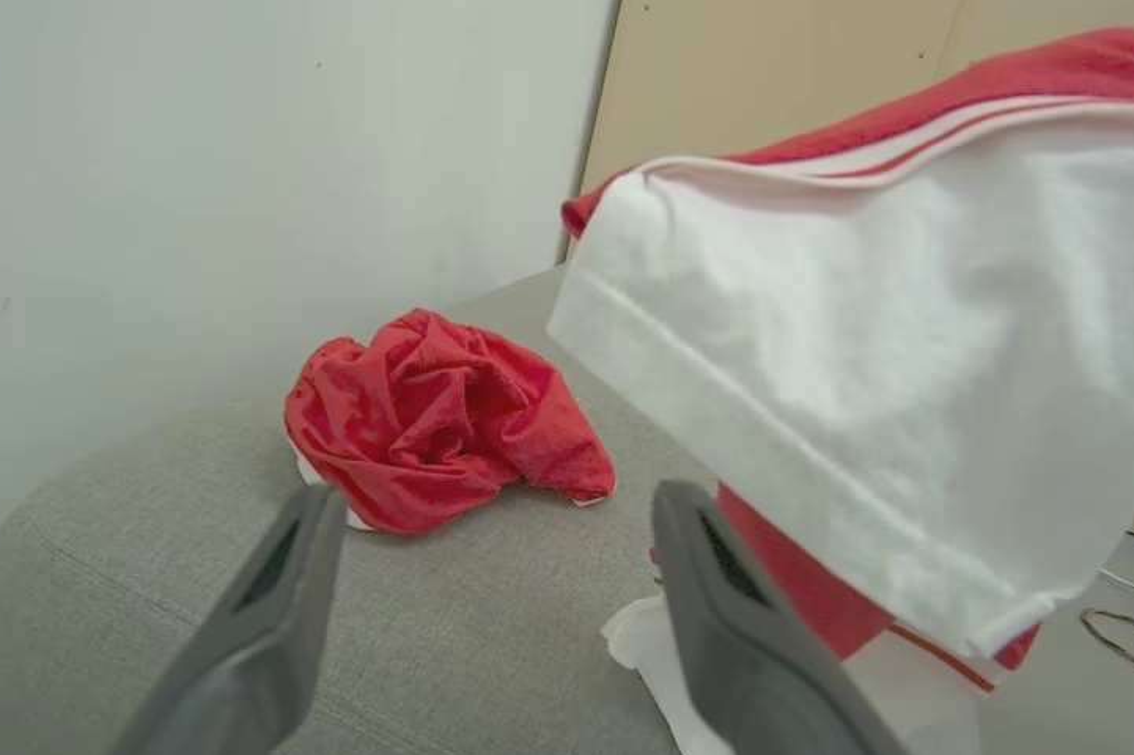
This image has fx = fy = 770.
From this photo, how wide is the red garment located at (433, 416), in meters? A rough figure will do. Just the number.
0.15
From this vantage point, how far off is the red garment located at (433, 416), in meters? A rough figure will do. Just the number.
0.39
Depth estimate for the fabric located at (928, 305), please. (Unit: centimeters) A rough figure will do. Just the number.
15
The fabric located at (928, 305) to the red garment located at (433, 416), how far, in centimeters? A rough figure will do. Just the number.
27
